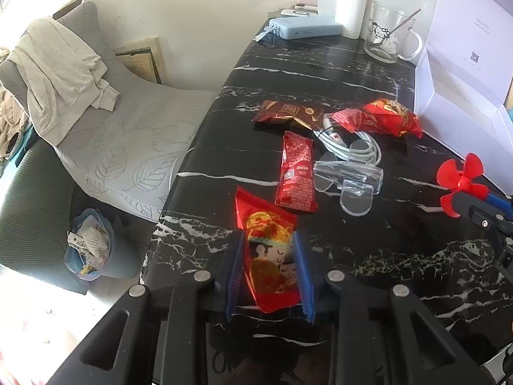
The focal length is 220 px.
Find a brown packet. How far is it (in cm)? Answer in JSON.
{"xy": [273, 111], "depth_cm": 21.7}
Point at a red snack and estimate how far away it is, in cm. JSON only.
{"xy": [295, 191], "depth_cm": 16.7}
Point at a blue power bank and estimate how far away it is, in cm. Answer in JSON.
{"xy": [295, 26], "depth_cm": 33.9}
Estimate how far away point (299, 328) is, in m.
0.122
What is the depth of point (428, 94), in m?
0.206
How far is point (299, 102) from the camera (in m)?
0.247
